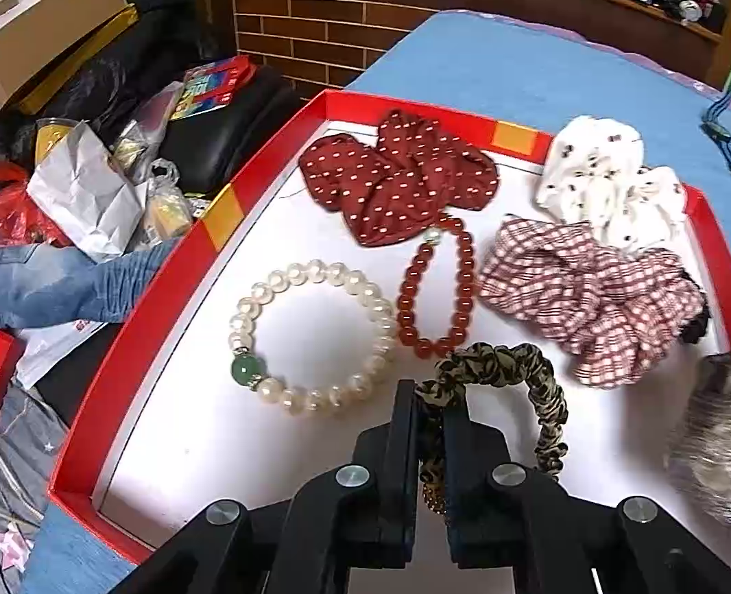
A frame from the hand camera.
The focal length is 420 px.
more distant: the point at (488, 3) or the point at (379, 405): the point at (488, 3)
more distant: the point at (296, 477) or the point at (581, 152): the point at (581, 152)
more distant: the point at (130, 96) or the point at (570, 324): the point at (130, 96)
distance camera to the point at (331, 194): 8 inches
